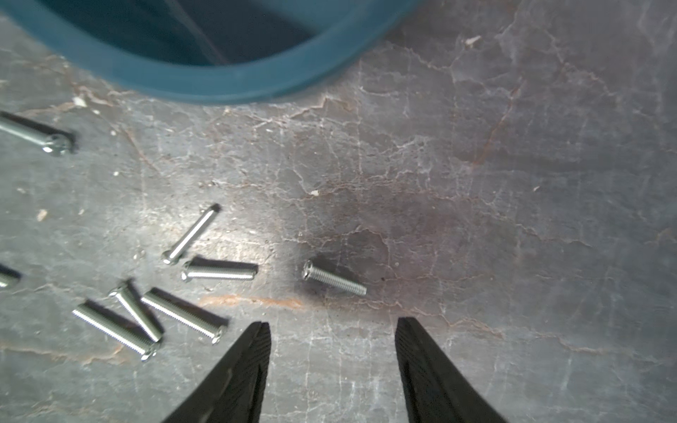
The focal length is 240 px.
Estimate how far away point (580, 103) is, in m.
0.11
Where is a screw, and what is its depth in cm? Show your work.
Position in the image: (316, 274)
Endpoints: (303, 268), (364, 286)
Size in the image = sqrt((364 - 303)^2 + (286 - 268)^2) = 64 px
Actual size: about 3.3 cm
Depth = focal length * actual size / size in the image = 240 * 3.3 / 64 = 12.4 cm
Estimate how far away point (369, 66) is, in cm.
10.8
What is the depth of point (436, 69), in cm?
10.9
